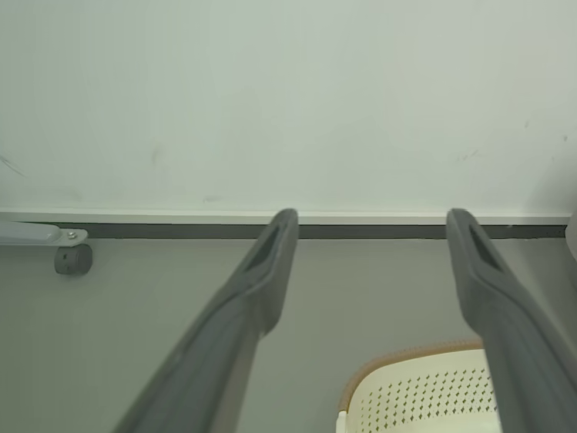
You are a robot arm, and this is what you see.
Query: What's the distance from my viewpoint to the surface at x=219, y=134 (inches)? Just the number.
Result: 26.7
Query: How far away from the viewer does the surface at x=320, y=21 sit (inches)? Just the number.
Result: 21.7
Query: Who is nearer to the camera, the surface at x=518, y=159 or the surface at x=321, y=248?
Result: surface at x=518, y=159
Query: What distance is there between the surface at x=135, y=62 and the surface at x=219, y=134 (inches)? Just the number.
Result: 6.4
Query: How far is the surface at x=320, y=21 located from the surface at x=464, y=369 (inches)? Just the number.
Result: 21.1
